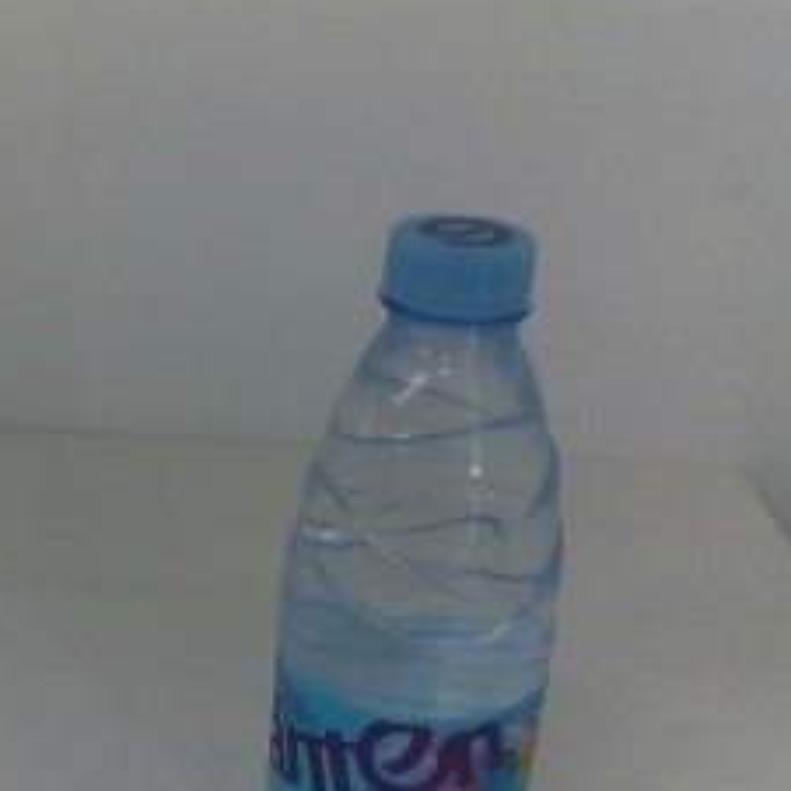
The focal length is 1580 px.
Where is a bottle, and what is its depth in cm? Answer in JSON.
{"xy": [421, 544], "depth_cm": 35.1}
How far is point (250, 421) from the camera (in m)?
0.650
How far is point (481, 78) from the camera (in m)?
0.576
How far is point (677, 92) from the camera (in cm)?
57.6
